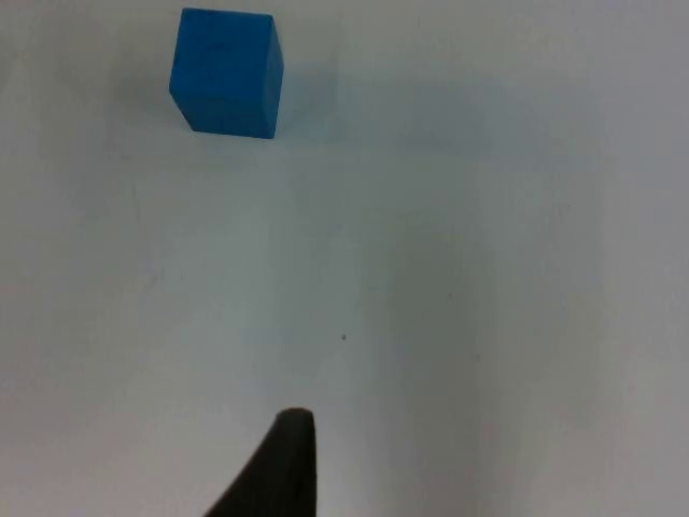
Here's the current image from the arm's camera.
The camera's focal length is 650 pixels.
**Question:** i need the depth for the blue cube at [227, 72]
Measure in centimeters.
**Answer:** About 35.2 centimeters.

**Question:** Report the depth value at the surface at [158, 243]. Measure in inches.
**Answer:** Somewhere near 14.9 inches.

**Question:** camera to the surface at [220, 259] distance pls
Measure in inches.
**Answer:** Maybe 14.8 inches.

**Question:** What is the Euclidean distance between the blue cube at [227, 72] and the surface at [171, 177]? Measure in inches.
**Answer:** ~2.9 inches

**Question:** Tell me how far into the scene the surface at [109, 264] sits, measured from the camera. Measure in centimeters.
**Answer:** It's about 37.6 centimeters away.

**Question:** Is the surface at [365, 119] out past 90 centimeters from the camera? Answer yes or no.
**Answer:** No.

